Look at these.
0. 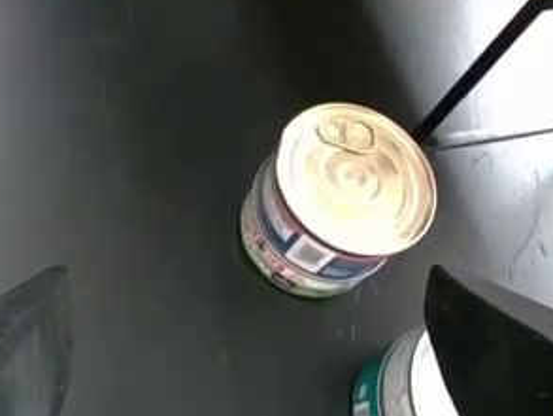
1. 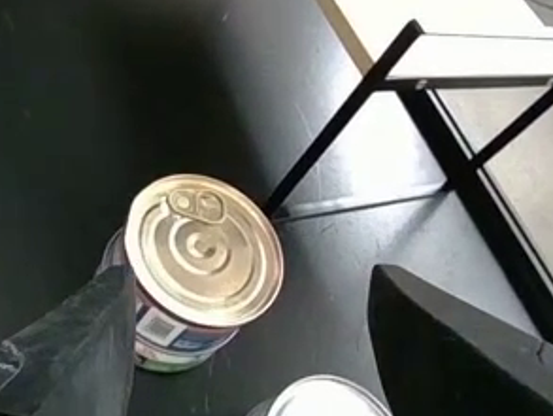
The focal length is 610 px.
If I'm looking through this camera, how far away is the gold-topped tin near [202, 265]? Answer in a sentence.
Relative to the camera, the gold-topped tin near [202, 265] sits at a depth of 305 mm.
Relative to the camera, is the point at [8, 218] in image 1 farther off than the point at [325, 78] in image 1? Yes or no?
No.
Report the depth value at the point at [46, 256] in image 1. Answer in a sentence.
The z-distance from the camera to the point at [46, 256] in image 1 is 346 mm.
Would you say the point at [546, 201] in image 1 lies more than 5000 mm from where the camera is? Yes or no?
No.
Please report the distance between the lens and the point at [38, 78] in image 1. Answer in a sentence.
The range from the camera to the point at [38, 78] in image 1 is 414 mm.
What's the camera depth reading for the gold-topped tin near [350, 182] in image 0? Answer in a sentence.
The distance from the camera to the gold-topped tin near [350, 182] in image 0 is 316 mm.
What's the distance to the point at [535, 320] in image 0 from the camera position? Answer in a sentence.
The point at [535, 320] in image 0 lies at roughly 87 mm from the camera.
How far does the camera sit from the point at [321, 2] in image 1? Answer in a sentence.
The distance between the lens and the point at [321, 2] in image 1 is 363 mm.
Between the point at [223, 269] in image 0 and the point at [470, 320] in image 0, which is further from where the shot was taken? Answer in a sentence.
Out of the point at [470, 320] in image 0 and the point at [223, 269] in image 0, the one further from the camera is the point at [223, 269] in image 0.
